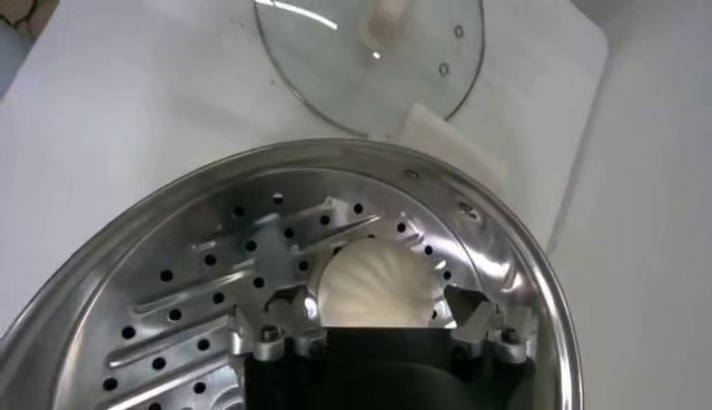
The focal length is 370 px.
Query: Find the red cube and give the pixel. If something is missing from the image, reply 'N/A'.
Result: N/A
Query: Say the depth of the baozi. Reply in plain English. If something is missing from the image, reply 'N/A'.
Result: The depth at the baozi is 24.6 cm.
